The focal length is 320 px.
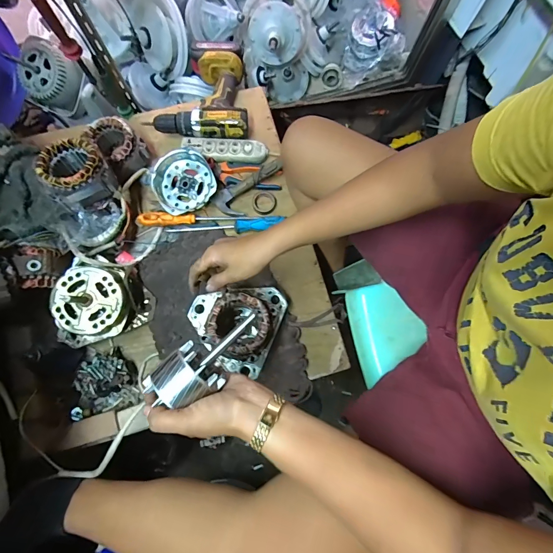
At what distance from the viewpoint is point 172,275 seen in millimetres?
624

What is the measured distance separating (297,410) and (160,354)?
13.95 inches

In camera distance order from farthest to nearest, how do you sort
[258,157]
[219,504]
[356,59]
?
[356,59], [258,157], [219,504]

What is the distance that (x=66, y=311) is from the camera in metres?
0.528

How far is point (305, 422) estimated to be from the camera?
32.5 cm

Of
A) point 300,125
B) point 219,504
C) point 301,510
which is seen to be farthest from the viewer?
point 300,125

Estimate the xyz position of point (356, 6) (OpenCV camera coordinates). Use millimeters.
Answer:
(204, -693, 830)

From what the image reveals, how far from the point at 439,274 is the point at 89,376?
0.620 meters

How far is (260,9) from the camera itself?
73.9cm

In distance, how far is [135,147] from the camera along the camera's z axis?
2.110ft

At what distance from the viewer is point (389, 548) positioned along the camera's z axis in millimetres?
277

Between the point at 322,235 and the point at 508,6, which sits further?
the point at 508,6

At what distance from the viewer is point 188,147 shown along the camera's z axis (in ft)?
2.235

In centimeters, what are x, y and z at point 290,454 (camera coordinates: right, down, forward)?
(1.3, 16.8, 30.7)

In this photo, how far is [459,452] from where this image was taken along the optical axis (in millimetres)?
364

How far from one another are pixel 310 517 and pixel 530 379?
0.233 m

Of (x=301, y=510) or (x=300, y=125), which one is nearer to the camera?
(x=301, y=510)

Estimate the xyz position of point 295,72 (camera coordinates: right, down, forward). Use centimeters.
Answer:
(5.2, -57.4, 91.2)

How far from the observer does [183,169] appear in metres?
0.671

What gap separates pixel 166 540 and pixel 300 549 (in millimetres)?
177

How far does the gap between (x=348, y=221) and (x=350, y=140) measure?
0.194 metres

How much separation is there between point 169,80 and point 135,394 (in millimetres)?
729

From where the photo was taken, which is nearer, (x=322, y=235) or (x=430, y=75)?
(x=322, y=235)
